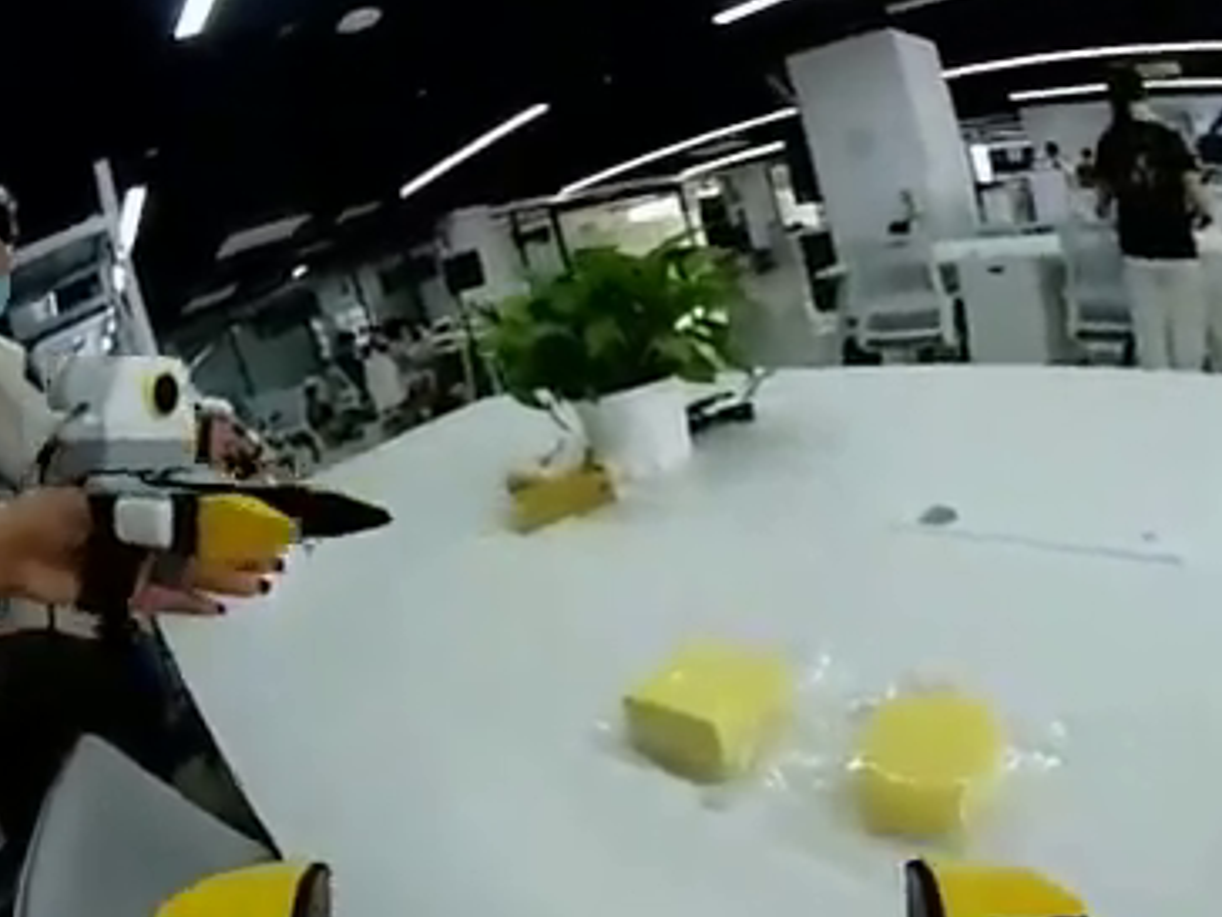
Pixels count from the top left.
<question>What is the longest measurement of the plant?</question>
<answer>I'd guess 35.8 cm.</answer>
<question>Does the yellow silicone block @ 703,720 stretch wider than 5 cm? (Y/N)</question>
<answer>Y</answer>
<question>Depth estimate for the plant, please.</question>
<answer>Estimated at 87.1 cm.</answer>
<question>At what distance from the camera does the yellow silicone block @ 703,720 appear?</question>
<answer>Looks like 41.0 cm.</answer>
<question>How far is the yellow silicone block @ 703,720 away from the plant @ 622,320?</question>
<answer>It's about 61.4 cm.</answer>
